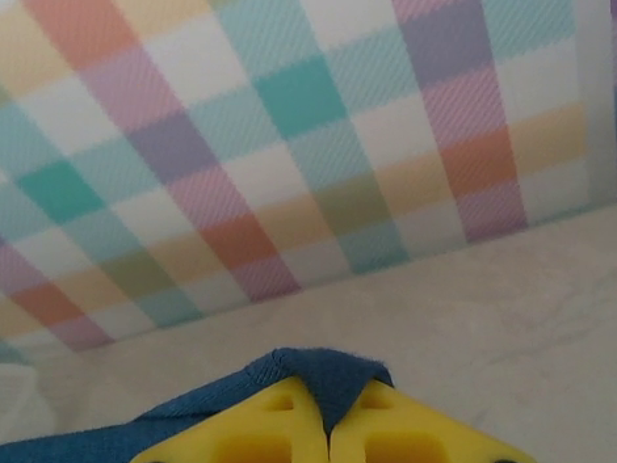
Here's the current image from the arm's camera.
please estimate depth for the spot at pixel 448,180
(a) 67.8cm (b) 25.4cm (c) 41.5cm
a
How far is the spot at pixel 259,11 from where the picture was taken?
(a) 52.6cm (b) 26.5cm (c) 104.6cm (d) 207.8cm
a
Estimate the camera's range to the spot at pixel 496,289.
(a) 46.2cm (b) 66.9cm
b
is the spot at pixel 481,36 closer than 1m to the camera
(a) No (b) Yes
b
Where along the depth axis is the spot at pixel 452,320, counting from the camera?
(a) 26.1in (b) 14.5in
a
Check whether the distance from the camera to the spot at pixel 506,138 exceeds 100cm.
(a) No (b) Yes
a
